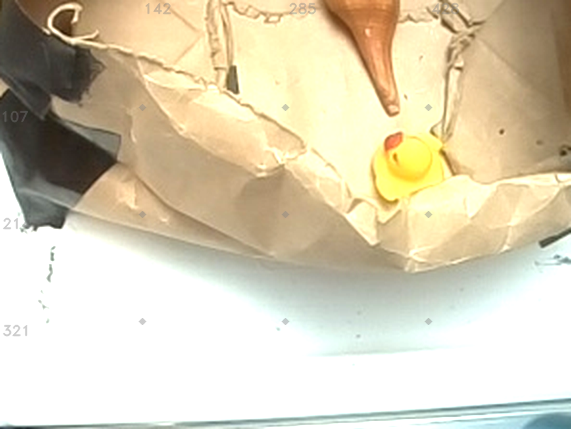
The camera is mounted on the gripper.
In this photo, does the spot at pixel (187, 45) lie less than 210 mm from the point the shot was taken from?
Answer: nope
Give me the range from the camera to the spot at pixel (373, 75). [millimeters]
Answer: 311 mm or so.
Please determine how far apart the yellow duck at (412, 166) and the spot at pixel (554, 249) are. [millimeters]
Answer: About 79 mm apart.
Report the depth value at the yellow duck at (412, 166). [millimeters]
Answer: Maybe 294 mm.
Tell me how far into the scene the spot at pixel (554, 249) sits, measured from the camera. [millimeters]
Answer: Depth: 303 mm.
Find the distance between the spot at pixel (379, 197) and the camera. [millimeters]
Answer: 305 mm or so.
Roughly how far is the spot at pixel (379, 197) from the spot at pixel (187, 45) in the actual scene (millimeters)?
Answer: Close to 119 mm.
